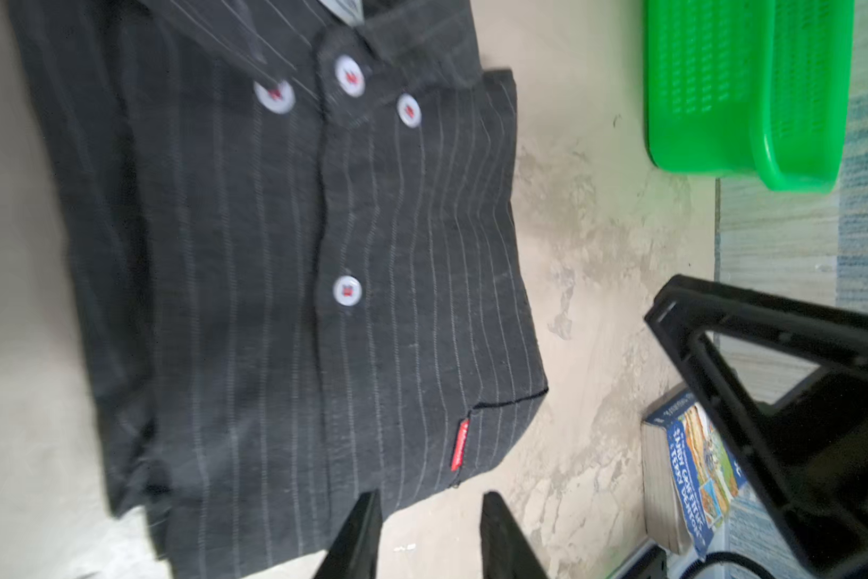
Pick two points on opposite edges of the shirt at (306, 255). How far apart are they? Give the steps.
Physical size ≈ 20.0 cm
Edge pixels: (76, 302), (511, 214)
Apparent size = √((511 - 76)² + (302 - 214)²) = 444 px
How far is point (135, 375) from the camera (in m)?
0.13
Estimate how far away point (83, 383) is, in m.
0.14
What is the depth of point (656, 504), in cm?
37.5
